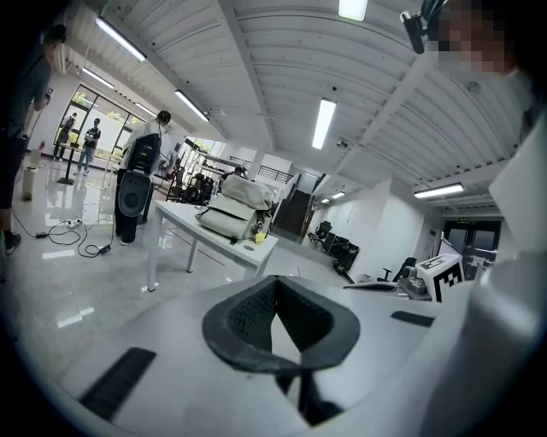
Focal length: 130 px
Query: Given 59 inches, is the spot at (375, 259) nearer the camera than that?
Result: no
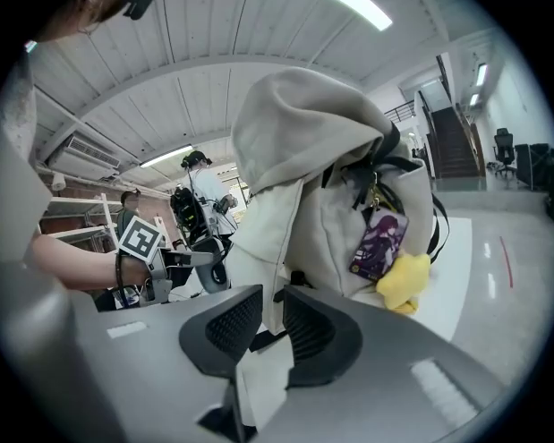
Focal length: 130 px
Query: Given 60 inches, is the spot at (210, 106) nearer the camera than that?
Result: no
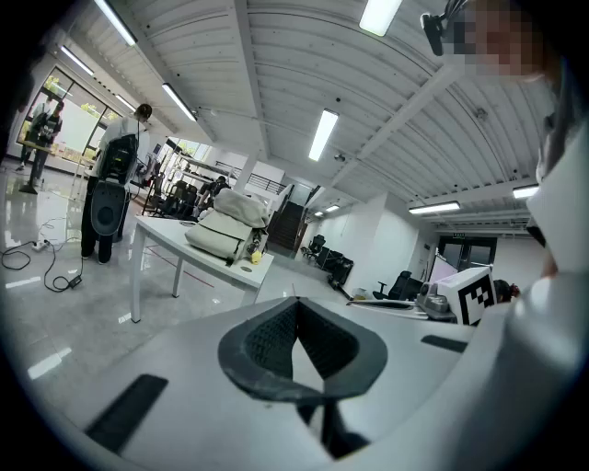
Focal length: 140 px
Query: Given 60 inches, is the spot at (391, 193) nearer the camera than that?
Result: no
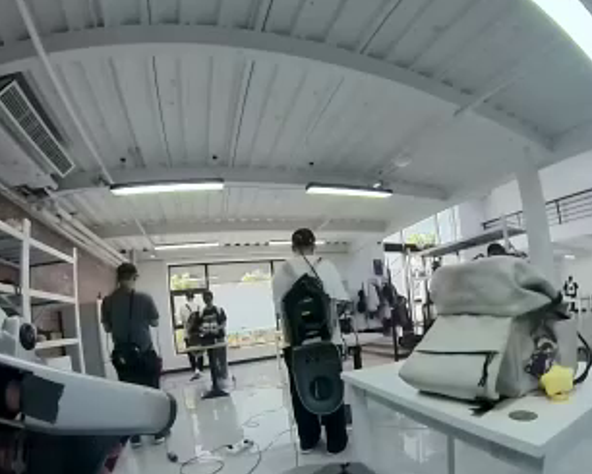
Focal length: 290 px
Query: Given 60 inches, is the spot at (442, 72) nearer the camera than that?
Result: no
